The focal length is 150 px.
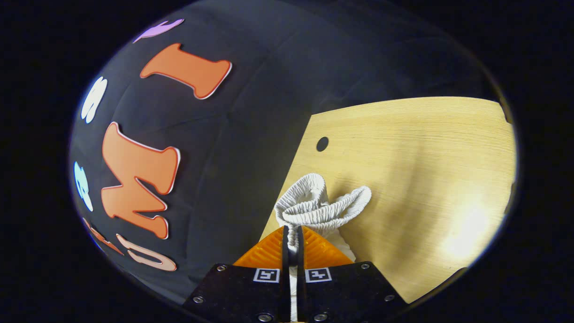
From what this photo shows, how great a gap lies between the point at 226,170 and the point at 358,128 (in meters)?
0.406

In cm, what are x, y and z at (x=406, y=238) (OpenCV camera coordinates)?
(20.0, 14.6, 15.8)

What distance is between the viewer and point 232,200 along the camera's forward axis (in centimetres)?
45.9

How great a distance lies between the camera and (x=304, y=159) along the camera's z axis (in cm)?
54.1

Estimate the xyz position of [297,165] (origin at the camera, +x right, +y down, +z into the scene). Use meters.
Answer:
(0.039, 0.017, 0.565)

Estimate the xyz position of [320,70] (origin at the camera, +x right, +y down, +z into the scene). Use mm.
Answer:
(134, -423, 500)

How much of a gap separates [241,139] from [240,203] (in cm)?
24.7

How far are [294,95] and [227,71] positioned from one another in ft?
0.922

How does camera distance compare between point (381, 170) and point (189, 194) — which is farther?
point (189, 194)

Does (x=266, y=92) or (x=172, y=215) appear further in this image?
(x=266, y=92)

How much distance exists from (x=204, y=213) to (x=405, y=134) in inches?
23.58

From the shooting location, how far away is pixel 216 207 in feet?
1.403

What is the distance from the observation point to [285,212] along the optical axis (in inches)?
6.51

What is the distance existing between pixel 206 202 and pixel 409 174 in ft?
1.742

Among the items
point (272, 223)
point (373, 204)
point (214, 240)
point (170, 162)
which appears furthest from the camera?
point (272, 223)

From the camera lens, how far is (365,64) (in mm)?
451

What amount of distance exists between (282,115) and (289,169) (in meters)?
0.237

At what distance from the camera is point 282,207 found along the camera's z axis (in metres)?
0.180

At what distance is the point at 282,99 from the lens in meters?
0.508

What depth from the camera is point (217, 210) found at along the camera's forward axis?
43.0 centimetres

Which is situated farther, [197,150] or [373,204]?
[197,150]

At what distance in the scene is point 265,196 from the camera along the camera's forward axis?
21.34 inches

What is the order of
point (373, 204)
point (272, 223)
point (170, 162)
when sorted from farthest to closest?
1. point (272, 223)
2. point (170, 162)
3. point (373, 204)
